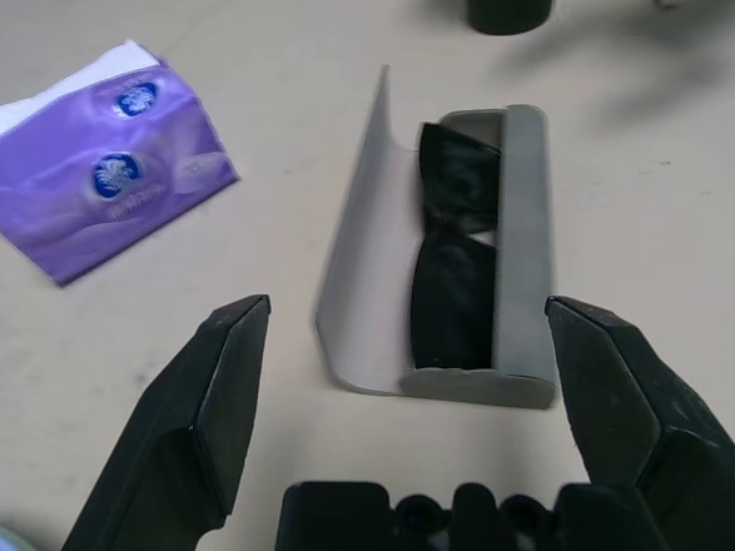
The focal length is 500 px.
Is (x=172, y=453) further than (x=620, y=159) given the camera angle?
No

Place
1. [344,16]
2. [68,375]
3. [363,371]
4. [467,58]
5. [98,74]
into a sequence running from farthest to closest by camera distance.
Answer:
[344,16], [467,58], [98,74], [68,375], [363,371]

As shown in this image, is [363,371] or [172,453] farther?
[363,371]

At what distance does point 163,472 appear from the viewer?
7.4 cm

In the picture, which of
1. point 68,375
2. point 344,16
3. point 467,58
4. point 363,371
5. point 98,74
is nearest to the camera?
point 363,371

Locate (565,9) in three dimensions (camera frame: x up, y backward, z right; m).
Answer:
(0.188, -0.343, 0.140)

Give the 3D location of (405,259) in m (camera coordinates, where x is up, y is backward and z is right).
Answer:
(0.008, -0.229, 0.018)

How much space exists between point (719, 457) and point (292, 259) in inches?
7.99

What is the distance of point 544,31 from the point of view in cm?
33.0

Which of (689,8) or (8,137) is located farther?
(689,8)

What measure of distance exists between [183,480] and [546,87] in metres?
0.292

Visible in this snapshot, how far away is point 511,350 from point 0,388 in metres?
0.239

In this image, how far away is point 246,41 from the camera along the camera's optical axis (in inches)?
16.49

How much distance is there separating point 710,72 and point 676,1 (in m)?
0.086

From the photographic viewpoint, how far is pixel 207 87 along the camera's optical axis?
38.3cm

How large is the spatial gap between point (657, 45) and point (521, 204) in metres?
0.178

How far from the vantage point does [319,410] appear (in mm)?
194

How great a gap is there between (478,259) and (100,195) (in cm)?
19.2

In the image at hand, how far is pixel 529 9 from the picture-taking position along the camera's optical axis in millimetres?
325

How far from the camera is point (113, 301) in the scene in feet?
0.843

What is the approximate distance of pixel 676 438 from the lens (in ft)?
0.245

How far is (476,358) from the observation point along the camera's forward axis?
175 mm

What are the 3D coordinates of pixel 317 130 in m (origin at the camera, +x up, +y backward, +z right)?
(0.093, -0.315, -0.032)
